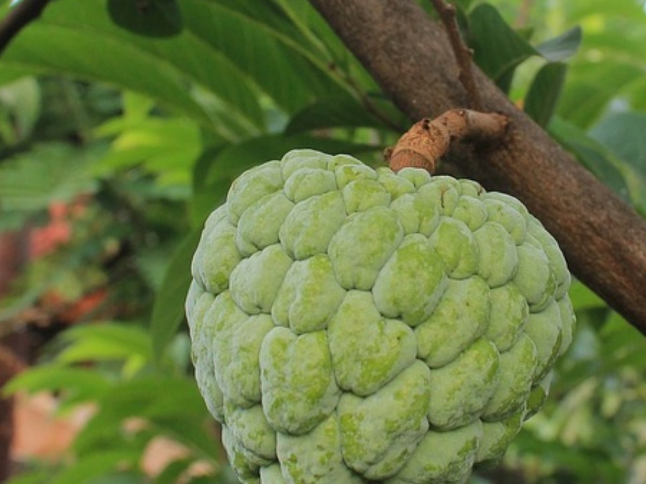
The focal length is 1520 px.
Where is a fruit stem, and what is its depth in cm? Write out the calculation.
Location: (443, 137)
Edges: (386, 158), (507, 116)
Apparent span = sqrt((507 - 386)**2 + (158 - 116)**2) = 128 px
Actual span ~ 2.5 cm
Depth = focal length * actual span / apparent span = 1520 * 2.5 / 128 = 29.7 cm
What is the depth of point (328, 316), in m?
0.281
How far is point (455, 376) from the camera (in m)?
0.280
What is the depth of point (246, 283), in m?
0.288
